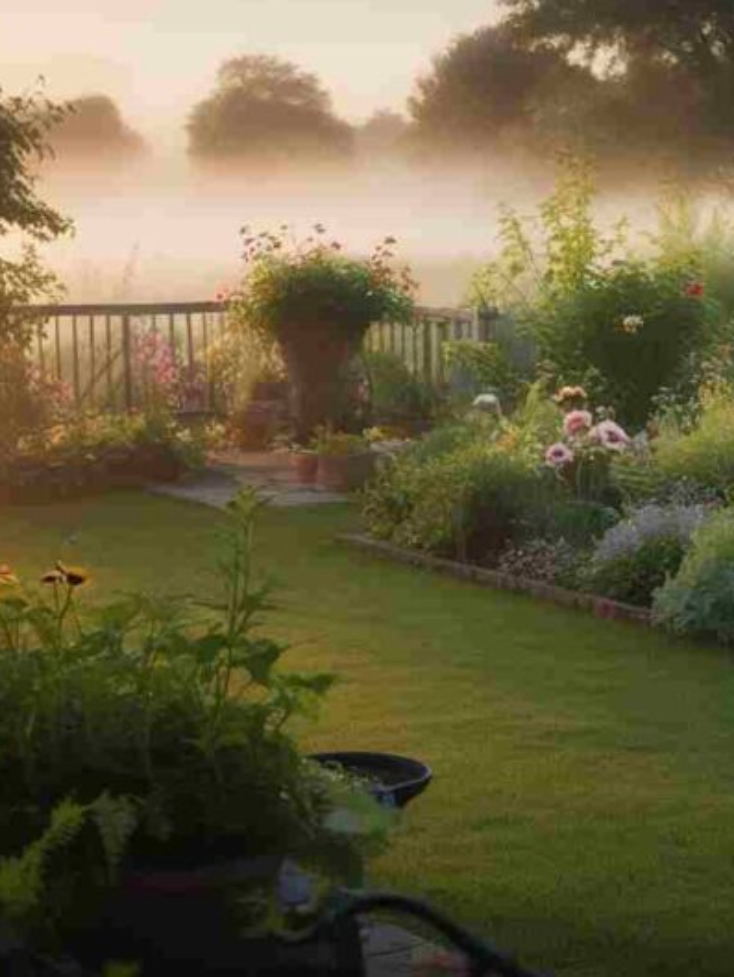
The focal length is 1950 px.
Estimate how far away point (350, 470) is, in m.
11.523
